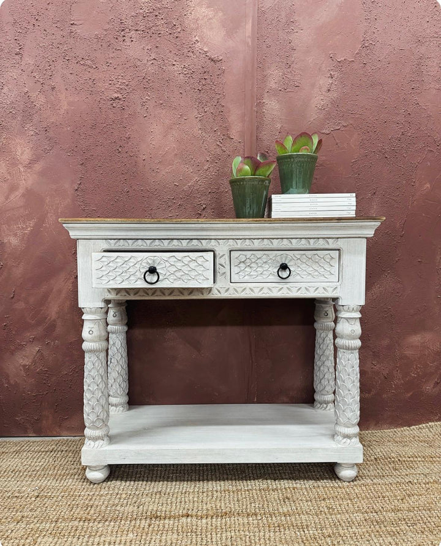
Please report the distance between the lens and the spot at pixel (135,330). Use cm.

193.5 cm

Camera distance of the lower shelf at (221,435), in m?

1.617 m

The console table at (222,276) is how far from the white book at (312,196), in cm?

37.0 cm

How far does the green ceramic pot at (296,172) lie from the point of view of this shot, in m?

1.620 m

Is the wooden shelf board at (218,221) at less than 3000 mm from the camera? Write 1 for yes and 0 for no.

1

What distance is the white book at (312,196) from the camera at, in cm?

155.9 cm

